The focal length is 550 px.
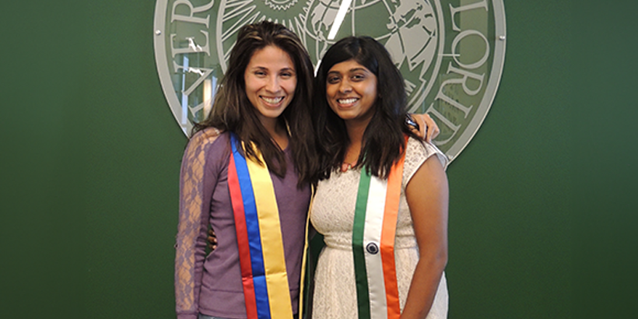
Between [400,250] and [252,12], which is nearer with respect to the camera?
[400,250]

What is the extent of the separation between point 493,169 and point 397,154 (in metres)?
0.65

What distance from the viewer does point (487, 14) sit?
70.9 inches

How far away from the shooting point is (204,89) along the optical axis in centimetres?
175

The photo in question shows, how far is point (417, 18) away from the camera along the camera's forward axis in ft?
5.86

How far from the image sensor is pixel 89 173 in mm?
1784

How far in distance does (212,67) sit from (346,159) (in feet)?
2.00

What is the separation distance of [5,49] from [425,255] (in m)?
1.47

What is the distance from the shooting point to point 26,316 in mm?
1790

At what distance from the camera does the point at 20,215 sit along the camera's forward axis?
178cm

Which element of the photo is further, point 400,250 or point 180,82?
point 180,82

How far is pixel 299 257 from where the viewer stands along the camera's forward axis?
4.59 feet

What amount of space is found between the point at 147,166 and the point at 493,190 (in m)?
1.13

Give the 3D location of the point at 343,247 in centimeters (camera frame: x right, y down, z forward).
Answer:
(6, 21, 135)

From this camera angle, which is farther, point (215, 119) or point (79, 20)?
point (79, 20)

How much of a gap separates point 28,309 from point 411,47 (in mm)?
1509

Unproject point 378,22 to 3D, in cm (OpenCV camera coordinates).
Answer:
(19, -44, 178)

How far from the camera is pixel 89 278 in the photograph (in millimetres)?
1793

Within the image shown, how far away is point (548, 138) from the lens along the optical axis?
1.84 meters

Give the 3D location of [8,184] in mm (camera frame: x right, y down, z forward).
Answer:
(-1008, 82, 1769)

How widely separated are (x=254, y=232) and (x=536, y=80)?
43.0 inches
